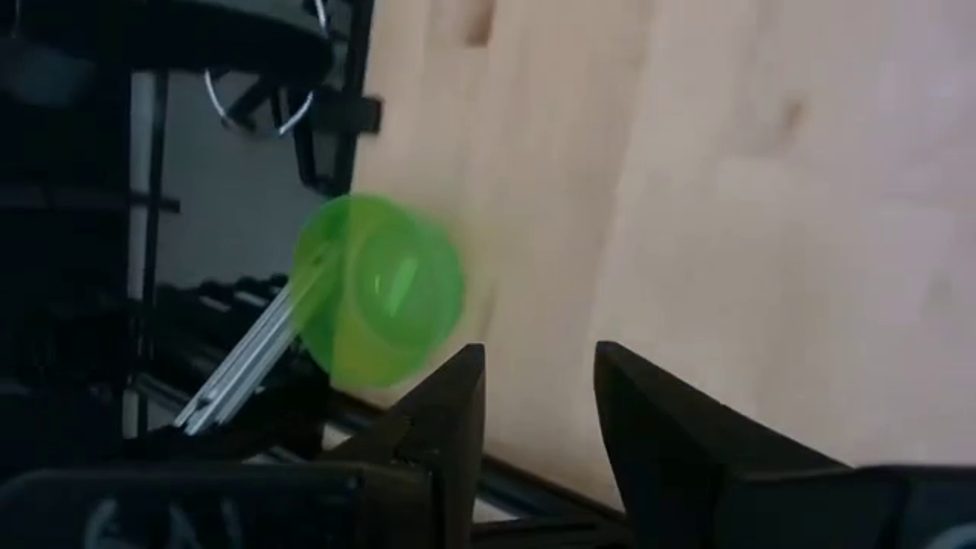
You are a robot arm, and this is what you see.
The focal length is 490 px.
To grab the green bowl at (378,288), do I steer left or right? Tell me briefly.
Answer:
Measured against the claw, the green bowl at (378,288) lies left.
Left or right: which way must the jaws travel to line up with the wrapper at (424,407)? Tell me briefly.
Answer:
I can't answer that: there isn't a wrapper in the photo.
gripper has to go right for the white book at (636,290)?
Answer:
This photo doesn't show any white book.
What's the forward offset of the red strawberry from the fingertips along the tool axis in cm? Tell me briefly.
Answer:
I can't find the red strawberry in this picture.
